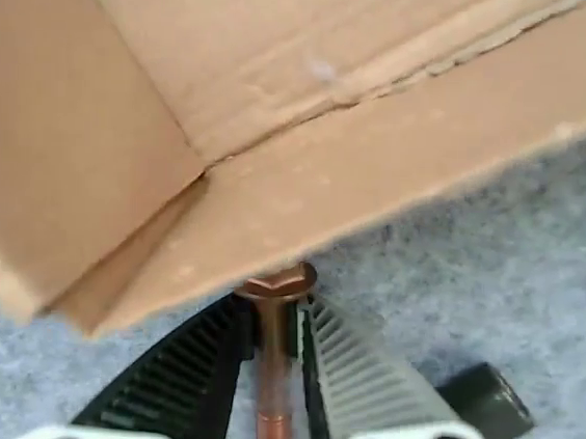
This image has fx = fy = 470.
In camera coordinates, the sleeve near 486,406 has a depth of 0.11 m.
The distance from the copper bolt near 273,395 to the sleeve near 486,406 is 0.05 m.
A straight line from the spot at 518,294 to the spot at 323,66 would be 0.07 m long.
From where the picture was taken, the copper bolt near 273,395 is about 0.12 m away.
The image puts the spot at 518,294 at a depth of 0.11 m.
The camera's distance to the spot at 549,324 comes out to 0.12 m.
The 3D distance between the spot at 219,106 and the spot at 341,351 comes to 0.06 m.
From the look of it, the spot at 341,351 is 0.10 m from the camera.
